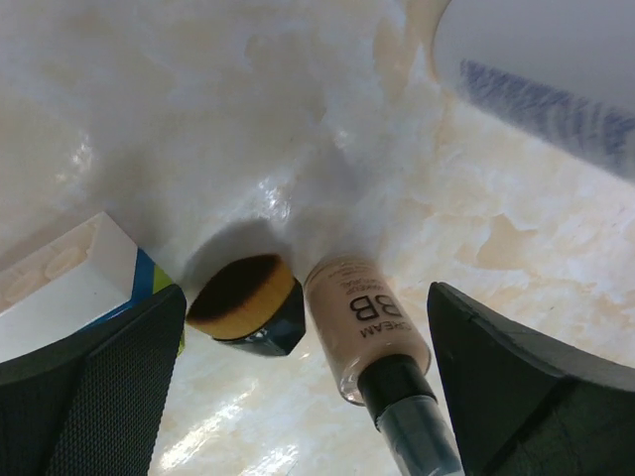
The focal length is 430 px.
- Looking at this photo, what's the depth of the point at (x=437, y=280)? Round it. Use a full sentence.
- In camera coordinates, the point at (x=437, y=280) has a depth of 21cm.
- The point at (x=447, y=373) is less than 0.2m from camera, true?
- yes
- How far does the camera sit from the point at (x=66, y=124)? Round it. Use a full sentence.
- The camera sees the point at (x=66, y=124) at a depth of 13cm.
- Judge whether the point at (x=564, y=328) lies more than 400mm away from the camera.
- no
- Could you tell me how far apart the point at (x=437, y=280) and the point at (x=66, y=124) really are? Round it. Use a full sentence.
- Taking depth into account, the point at (x=437, y=280) and the point at (x=66, y=124) are 17cm apart.
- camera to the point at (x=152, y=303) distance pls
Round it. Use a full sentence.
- In this image, the depth of the point at (x=152, y=303) is roughly 12cm.
